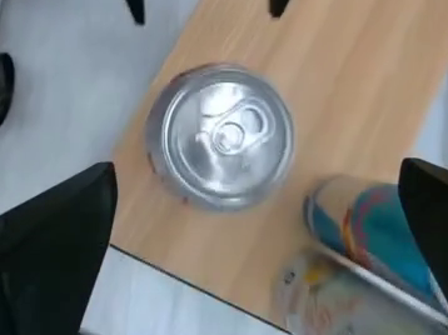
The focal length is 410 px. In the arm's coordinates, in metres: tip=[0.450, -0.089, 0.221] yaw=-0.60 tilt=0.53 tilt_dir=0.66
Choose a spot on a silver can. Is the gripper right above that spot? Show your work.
Silver can: at (220, 136)
Spot straight below the gripper: (219, 184)
Error right in the picture ≈ 0.000 m
Error up in the picture ≈ 0.019 m
Picture right, in the arm's axes = (cos(yaw), sin(yaw)) = (cos(-0.60), sin(-0.60)) = (0.825, -0.565)
Picture up, in the arm's axes = (-sin(yaw), cos(yaw)) = (0.565, 0.825)
Move = error right · picture right + error up · picture up = 0.000 · (0.825, -0.565) + 0.019 · (0.565, 0.825) = (0.011, 0.016) m
New position = tip + move = (0.450, -0.089) + (0.011, 0.016) = (0.461, -0.073) m
Distance to move = √(0.011² + 0.016²) = 0.019 m
Lined up (within 0.02 m)? 0.019 < 0.02, so yes
